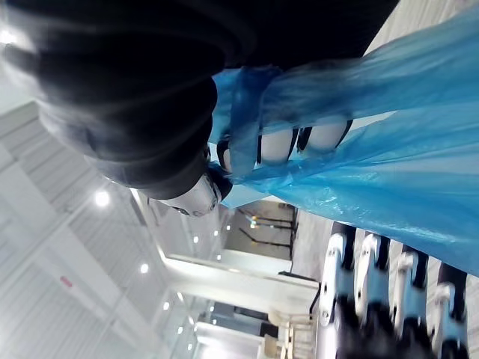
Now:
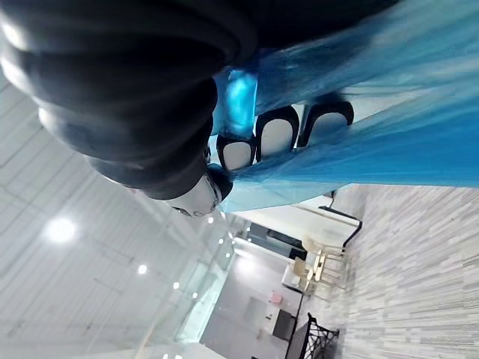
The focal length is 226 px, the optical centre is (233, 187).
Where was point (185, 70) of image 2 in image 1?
on the gripper
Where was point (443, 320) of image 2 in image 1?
out of view
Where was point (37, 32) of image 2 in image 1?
on the gripper
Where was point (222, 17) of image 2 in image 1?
on the gripper
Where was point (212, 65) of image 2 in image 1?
on the gripper
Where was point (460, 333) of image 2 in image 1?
out of view
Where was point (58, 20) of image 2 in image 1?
on the gripper
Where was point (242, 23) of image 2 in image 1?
on the gripper
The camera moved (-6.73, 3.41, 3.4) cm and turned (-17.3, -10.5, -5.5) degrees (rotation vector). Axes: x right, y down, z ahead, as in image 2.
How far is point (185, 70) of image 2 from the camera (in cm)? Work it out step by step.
In image 1: it moves with the camera, so can't triangulate
Depth by eye: about 5.5 cm
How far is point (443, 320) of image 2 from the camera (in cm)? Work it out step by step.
In image 1: out of view, so can't triangulate
Depth by eye: about 120.1 cm
